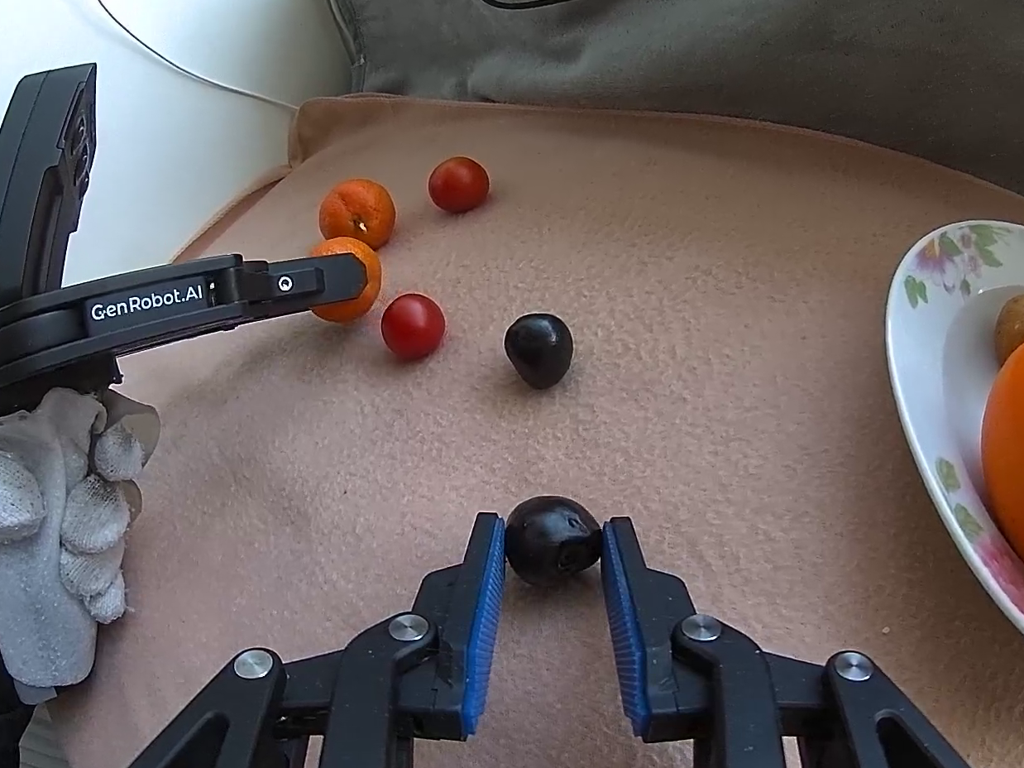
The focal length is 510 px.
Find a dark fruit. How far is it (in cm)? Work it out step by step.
Location: (554, 538)
Edges: (553, 496), (553, 584)
Apparent size = 584 - 496 = 88 px
Physical size ≈ 2.1 cm
Distance from the camera = focal length · physical size / apparent size = 510 · 2.1 / 88 = 12.2 cm
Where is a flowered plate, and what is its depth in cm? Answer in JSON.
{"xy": [954, 280], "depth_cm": 13.3}
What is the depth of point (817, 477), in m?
0.129
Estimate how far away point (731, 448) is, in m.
0.141
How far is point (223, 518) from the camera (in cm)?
16.2
